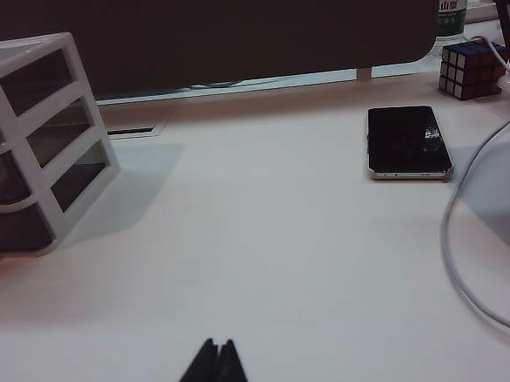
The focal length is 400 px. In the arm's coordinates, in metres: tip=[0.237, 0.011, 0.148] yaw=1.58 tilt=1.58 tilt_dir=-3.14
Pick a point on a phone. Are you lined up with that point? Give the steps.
Phone: at (409, 141)
Going straight down, the gripper lands: below the picture
Gap right in the picture ≈ 0.146 m
Gap up in the picture ≈ 0.315 m
Picture right, in the arm's axes = (cos(yaw), sin(yaw)) = (cos(1.58), sin(1.58)) = (-0.009, 1.000)
Picture up, in the arm's axes = (-sin(yaw), cos(yaw)) = (-1.000, -0.009)
Move = gap right × picture right + gap up × picture up = 0.146 × (-0.009, 1.000) + 0.315 × (-1.000, -0.009) = (-0.316, 0.143) m
New position = tip + move = (0.237, 0.011) + (-0.316, 0.143) = (-0.079, 0.154) m
Length of the move = √((-0.316)² + 0.143²) = 0.347 m
Lined up (within 0.02 m)? 0.347 ≥ 0.02, so no
